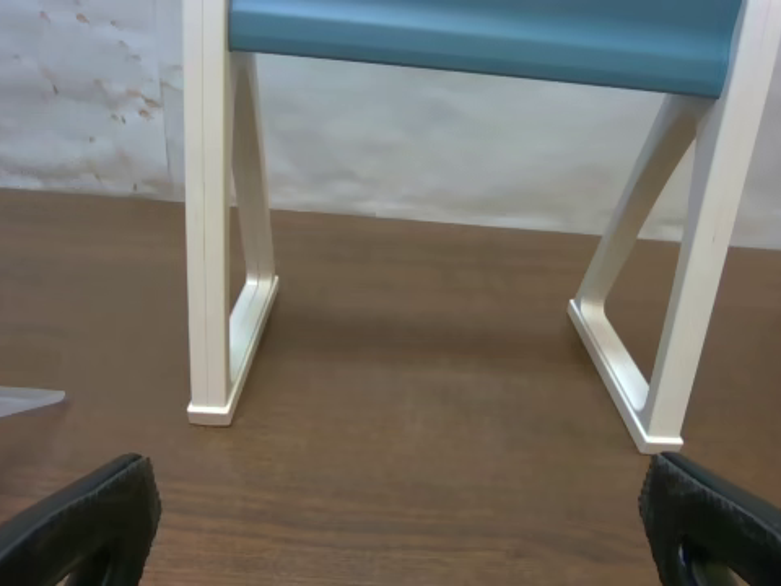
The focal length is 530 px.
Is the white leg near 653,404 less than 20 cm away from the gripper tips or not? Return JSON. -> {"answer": false}
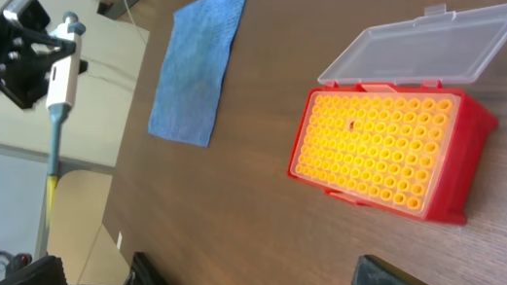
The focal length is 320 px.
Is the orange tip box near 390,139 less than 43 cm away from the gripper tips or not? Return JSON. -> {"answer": true}
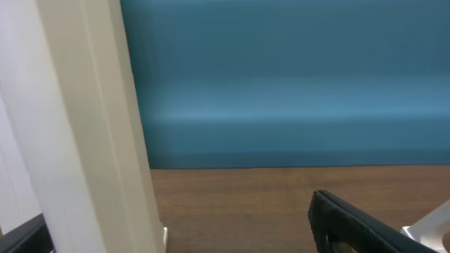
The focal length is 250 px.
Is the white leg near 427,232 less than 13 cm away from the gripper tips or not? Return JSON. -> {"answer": false}
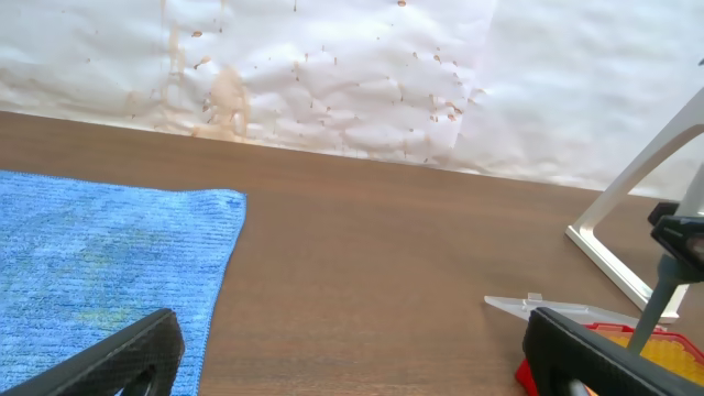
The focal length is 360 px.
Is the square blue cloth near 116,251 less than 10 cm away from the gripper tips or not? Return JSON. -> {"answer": false}
